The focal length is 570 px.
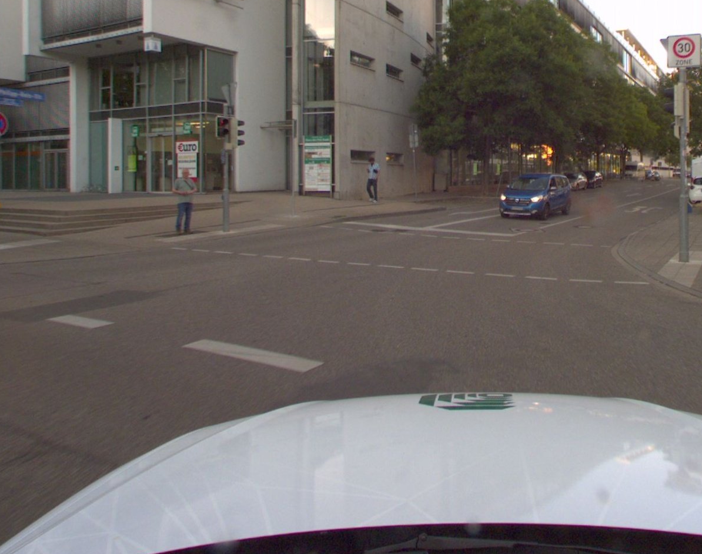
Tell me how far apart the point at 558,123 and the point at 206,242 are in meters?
18.8

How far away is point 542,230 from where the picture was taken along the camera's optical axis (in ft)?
55.9

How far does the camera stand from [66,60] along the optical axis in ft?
96.5

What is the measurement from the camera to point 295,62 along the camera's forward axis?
24573 millimetres

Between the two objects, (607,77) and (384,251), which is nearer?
(384,251)

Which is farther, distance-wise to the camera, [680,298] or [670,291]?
[670,291]

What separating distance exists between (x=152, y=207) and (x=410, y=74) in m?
15.9

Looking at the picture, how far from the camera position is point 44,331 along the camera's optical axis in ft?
22.6

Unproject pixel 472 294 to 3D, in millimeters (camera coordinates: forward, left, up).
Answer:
(7743, -1681, -247)

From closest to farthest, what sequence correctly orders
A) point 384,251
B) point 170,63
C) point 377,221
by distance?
point 384,251 < point 377,221 < point 170,63

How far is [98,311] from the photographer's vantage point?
7.81m

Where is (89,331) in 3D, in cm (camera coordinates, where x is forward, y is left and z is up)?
(677, 264, -50)

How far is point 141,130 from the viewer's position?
1176 inches

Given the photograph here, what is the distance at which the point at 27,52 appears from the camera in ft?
91.6

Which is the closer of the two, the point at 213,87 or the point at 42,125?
the point at 213,87

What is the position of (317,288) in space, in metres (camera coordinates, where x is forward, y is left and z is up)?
(8.71, 0.42, -0.14)

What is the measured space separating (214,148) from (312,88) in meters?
9.21

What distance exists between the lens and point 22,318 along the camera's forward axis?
761cm

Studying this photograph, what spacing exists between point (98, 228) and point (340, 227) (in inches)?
257

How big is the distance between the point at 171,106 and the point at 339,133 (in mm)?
8149

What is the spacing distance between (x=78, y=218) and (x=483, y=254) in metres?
11.8

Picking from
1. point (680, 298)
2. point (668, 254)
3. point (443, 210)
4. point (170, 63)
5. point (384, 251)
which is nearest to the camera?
point (680, 298)

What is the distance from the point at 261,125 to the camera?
90.2ft
